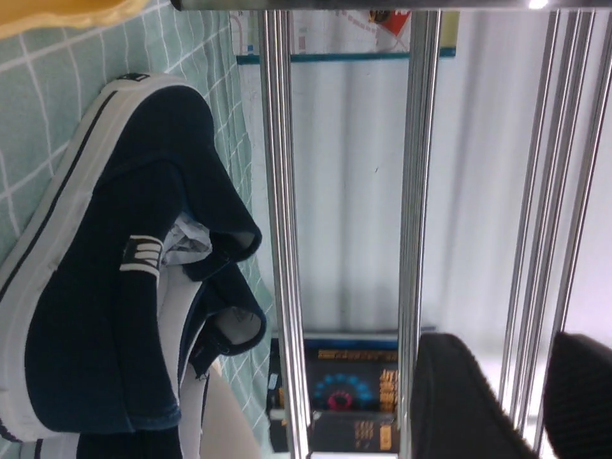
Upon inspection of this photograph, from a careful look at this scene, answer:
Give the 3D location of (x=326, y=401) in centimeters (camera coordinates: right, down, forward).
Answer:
(2.9, 24.6, 81.9)

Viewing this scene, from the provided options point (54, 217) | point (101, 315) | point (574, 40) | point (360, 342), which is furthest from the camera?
point (360, 342)

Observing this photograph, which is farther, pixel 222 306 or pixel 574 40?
pixel 574 40

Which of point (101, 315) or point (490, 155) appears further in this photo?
point (490, 155)

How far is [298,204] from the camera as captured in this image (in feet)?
2.507

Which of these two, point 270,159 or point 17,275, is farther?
point 270,159

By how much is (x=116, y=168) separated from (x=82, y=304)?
0.274 feet

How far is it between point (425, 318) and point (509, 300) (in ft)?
0.379

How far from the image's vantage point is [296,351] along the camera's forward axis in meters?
0.749

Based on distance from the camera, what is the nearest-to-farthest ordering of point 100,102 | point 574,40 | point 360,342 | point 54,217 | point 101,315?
point 101,315 < point 54,217 < point 100,102 < point 574,40 < point 360,342

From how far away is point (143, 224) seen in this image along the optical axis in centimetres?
24.8

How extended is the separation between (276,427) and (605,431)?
2.621 ft

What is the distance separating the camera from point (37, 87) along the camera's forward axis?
0.854ft

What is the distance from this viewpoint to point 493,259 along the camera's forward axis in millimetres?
783

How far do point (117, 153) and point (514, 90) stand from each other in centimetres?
54.6

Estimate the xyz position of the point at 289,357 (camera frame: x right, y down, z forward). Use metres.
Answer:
(-0.022, 0.167, 0.749)

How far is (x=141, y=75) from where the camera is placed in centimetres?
36.9

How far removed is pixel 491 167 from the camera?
2.411ft

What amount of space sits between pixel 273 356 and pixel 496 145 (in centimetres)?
41.9

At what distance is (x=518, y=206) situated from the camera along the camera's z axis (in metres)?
0.753

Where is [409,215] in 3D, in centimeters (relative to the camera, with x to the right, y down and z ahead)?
(11.7, -1.5, 65.6)

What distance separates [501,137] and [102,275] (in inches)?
23.71

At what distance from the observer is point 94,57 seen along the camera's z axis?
31.9 cm
